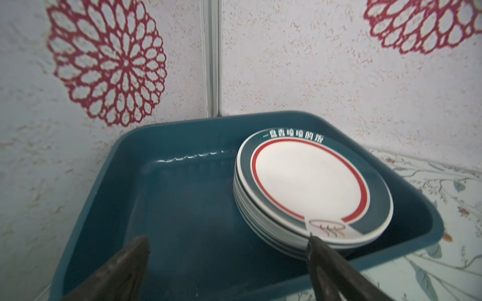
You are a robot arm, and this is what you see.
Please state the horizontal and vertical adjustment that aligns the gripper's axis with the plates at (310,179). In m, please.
0.119 m to the right / 0.053 m down.

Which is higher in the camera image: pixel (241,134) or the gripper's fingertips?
Pixel (241,134).

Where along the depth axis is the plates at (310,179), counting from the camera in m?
~0.234 m.

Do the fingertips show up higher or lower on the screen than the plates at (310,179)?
Lower.

